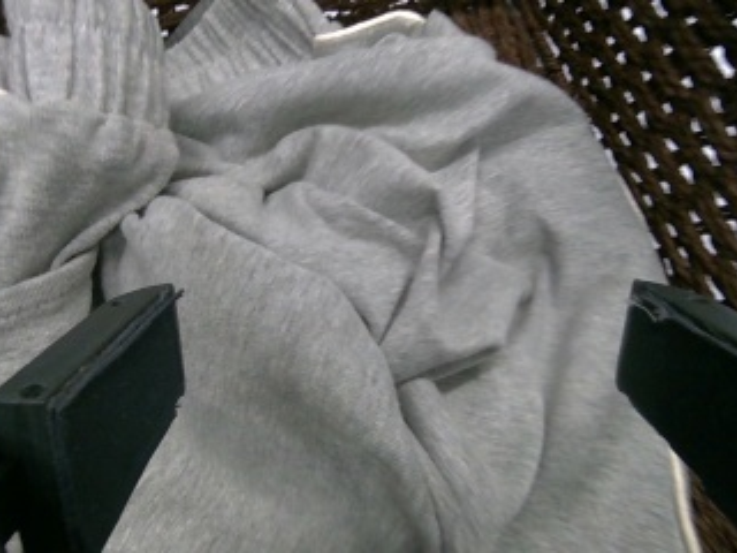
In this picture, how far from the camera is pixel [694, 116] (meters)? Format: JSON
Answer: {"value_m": 0.171}
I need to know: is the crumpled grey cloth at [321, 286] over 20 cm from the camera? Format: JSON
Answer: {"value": false}
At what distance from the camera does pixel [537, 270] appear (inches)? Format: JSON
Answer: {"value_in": 7.1}
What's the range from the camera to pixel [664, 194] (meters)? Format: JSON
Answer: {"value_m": 0.189}
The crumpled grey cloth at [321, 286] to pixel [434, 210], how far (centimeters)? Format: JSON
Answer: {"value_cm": 4.8}
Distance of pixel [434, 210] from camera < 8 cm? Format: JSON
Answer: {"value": false}
